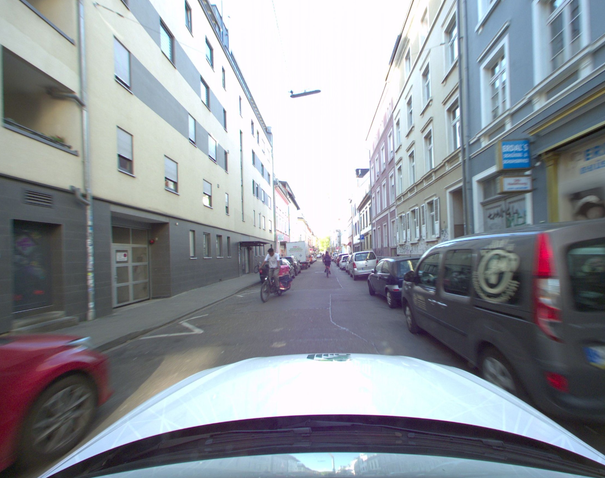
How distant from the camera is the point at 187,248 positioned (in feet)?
43.0

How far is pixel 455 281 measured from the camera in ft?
10.5

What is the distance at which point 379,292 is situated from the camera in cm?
850

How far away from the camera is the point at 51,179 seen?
23.0ft

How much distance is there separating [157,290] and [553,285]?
12.7 meters

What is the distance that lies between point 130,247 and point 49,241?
3.55 meters

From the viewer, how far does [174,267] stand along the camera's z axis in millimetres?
11938

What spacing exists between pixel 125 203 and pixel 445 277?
9914mm

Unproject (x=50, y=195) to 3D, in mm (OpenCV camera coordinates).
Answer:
(-5941, -1007, 6956)

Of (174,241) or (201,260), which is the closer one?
(174,241)

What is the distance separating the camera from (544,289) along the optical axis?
1901 millimetres

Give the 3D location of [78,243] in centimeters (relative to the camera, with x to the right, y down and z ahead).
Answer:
(-585, 15, 756)

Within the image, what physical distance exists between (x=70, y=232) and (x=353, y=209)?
1793 inches

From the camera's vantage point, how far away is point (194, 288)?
1348 cm

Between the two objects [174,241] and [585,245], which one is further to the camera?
[174,241]

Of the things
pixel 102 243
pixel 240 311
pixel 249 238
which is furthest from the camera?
pixel 249 238

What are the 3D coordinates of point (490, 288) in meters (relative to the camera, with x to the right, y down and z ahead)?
(1.83, 0.47, 2.42)

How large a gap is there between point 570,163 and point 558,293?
5758 millimetres

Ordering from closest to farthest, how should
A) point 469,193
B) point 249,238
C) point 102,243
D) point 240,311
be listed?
point 240,311 → point 102,243 → point 469,193 → point 249,238

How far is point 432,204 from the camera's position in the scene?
13203 millimetres

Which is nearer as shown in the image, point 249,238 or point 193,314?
point 193,314

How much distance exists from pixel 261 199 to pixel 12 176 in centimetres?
2280

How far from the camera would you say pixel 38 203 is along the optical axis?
21.9ft
